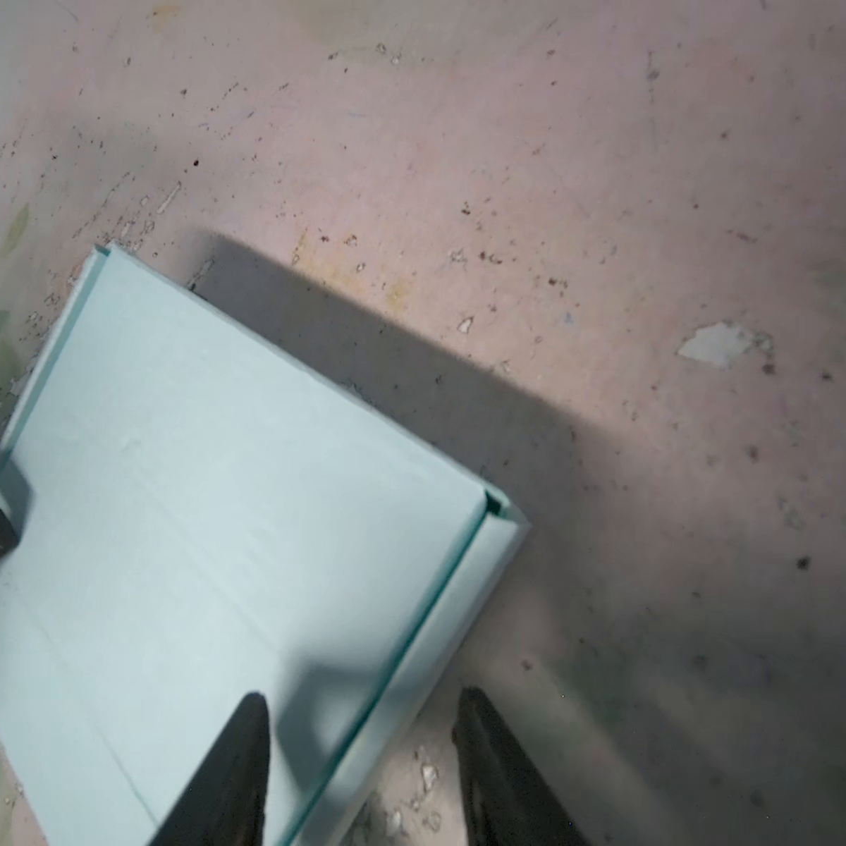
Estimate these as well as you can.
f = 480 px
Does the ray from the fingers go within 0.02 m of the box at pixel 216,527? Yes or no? No.
